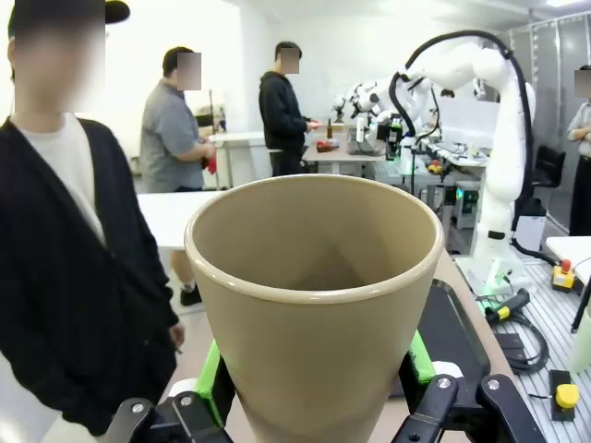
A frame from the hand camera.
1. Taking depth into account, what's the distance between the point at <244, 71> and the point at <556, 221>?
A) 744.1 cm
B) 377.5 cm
B
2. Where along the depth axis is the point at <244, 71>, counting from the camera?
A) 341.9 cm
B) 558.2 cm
A
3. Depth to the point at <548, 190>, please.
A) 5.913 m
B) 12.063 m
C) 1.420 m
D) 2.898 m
D
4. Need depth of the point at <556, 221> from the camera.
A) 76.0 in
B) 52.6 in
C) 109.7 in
C
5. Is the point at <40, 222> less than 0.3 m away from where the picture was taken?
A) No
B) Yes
A
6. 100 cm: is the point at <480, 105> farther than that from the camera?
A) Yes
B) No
A
